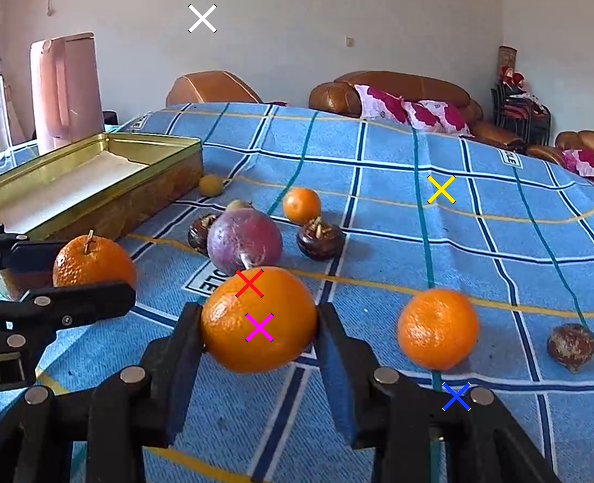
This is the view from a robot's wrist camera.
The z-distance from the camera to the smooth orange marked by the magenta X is 9.9 centimeters.
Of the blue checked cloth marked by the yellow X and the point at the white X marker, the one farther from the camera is the point at the white X marker.
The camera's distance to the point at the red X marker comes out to 10.6 centimeters.
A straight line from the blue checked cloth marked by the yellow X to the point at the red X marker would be 35.5 centimeters long.
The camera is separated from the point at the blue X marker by 7.5 centimeters.
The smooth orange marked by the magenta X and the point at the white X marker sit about 268.9 centimeters from each other.
